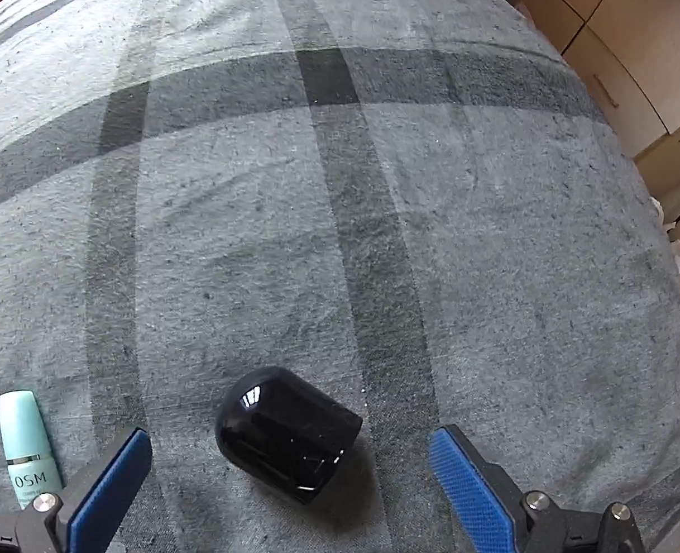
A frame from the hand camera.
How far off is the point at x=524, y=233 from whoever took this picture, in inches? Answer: Estimated at 6.0in.
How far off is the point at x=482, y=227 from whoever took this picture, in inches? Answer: Estimated at 5.9in.
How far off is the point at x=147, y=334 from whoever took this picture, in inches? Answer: Estimated at 4.8in.
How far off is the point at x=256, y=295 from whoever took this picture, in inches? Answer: Estimated at 5.1in.
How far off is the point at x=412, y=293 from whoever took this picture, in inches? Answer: Estimated at 5.4in.
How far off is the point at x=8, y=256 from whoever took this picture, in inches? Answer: Estimated at 4.8in.
